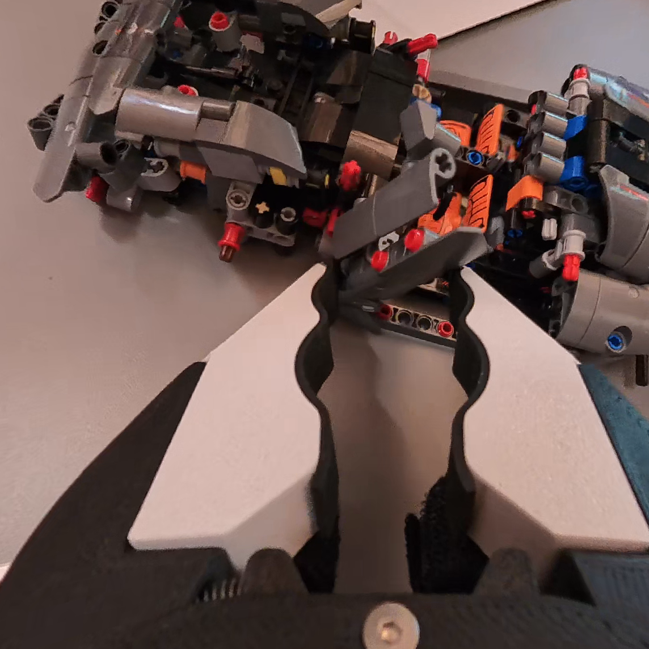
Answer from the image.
Which is at less depth: pixel (424, 58) or pixel (255, 577)? Answer in JSON. Answer: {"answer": "pixel (255, 577)"}
Is pixel (37, 138) more than 7.3 cm from where the picture was taken? Answer in JSON. Answer: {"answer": true}
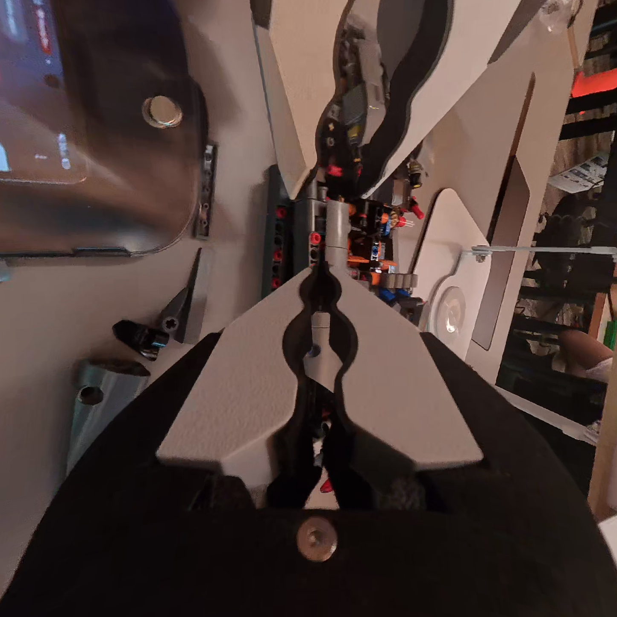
Which is at less depth: pixel (347, 303) or pixel (54, 592)? Answer in JSON. Answer: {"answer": "pixel (54, 592)"}
Is pixel (54, 375) more than 10 cm from where the picture was taken? Answer in JSON. Answer: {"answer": true}
